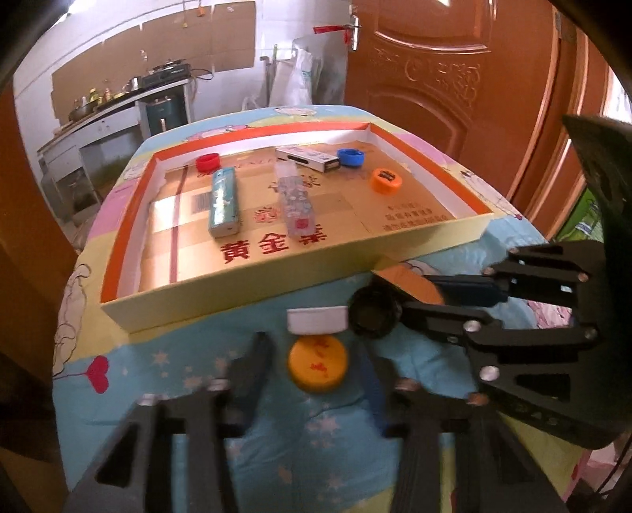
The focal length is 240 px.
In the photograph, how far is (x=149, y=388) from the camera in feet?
0.328

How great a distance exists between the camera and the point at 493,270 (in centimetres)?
11.3

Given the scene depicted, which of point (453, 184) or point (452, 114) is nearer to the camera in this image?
point (453, 184)

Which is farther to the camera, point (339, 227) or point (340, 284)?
point (339, 227)

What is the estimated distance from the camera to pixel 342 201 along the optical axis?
8.03 inches

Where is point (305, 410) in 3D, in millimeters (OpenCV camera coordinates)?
(-4, 65, 105)

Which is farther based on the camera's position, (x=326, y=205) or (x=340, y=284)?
(x=326, y=205)

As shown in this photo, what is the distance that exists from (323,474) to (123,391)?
11.7cm

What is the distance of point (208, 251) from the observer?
0.164 metres

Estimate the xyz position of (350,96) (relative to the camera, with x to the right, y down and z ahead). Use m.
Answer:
(0.159, -0.796, 0.854)

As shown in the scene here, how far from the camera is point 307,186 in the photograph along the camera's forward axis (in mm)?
214

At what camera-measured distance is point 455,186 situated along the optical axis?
0.202 meters

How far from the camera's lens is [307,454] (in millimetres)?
91

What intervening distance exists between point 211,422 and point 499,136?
2.332ft

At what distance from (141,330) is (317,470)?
0.127m

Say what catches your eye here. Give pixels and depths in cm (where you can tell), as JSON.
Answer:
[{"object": "cartoon tablecloth", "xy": [177, 379], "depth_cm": 10.6}, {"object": "red ribbon", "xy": [330, 28]}, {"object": "orange cap", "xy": [316, 364], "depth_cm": 10.9}]

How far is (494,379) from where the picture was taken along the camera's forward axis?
0.217 feet

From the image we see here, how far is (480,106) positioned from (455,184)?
489mm
